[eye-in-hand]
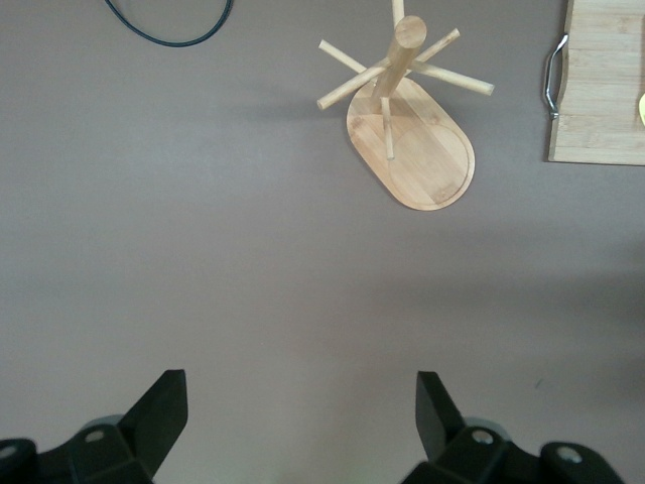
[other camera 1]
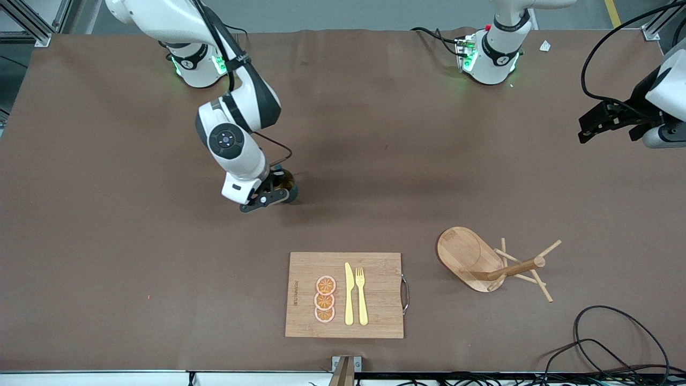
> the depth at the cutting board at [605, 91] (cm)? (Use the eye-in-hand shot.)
approximately 55.5cm
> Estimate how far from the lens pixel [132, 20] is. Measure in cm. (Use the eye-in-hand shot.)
approximately 57.9cm
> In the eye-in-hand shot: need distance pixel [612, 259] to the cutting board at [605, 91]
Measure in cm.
approximately 25.2cm
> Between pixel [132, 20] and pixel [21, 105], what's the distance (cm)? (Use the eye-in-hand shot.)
approximately 21.9cm
